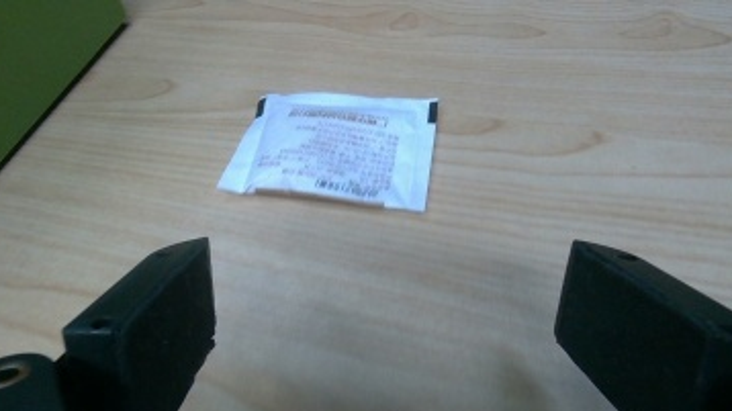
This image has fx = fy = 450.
Hey, how wide's the packet?

About 0.068 m, judging by the image.

camera to the packet distance pls

It's roughly 0.154 m from the lens.

